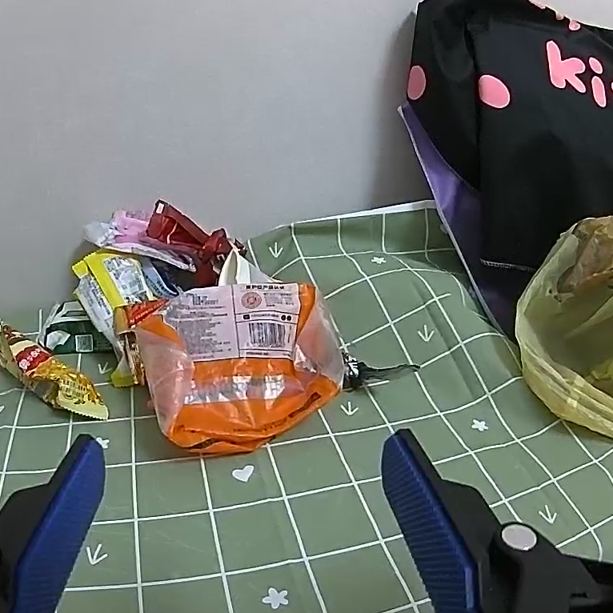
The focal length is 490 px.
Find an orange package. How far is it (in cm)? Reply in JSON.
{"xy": [238, 361], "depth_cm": 35.8}
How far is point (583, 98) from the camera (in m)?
0.392
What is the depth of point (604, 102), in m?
0.392
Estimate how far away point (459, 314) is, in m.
0.404
